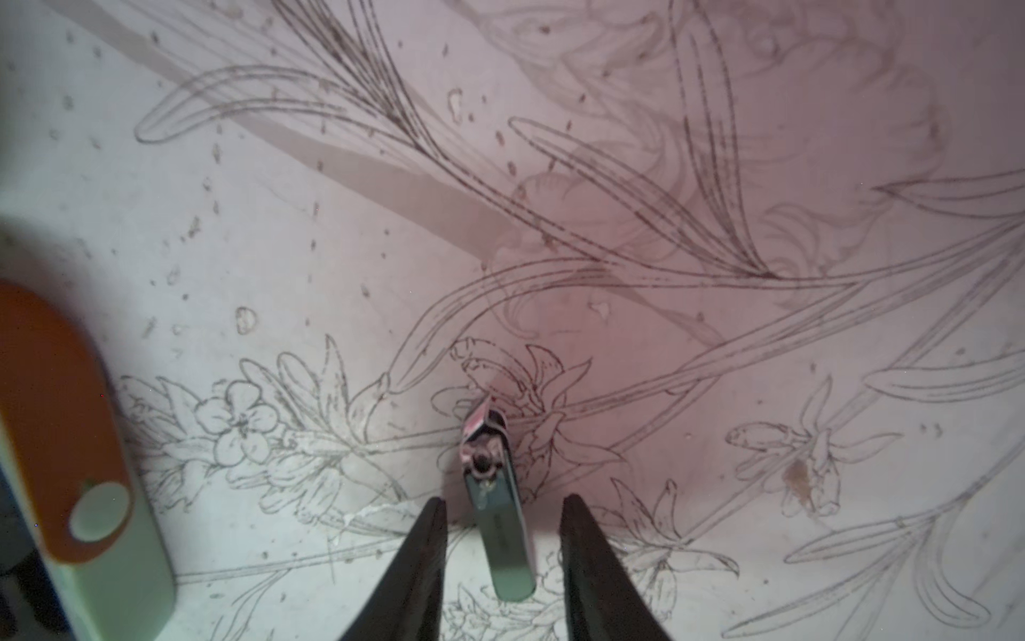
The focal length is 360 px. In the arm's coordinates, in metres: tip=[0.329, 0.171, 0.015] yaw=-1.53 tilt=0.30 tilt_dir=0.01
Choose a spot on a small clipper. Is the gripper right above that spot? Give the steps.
Small clipper: pixel (499, 522)
Going straight down, the gripper lands at: (507, 519)
Error right in the picture: about -0.002 m
Error up in the picture: about 0.002 m
Picture right, in the arm's axes = (cos(yaw), sin(yaw)) = (cos(-1.53), sin(-1.53)) = (0.041, -0.999)
Picture up, in the arm's axes = (-sin(yaw), cos(yaw)) = (0.999, 0.041)
Move = error right * picture right + error up * picture up = -0.002 * (0.041, -0.999) + 0.002 * (0.999, 0.041) = (0.002, 0.002) m
New position = tip + move = (0.329, 0.171) + (0.002, 0.002) = (0.331, 0.173) m
Distance to move = sqrt(0.002^2 + 0.002^2) = 0.003 m
Lined up (within 0.02 m)? 0.003 < 0.02, so yes
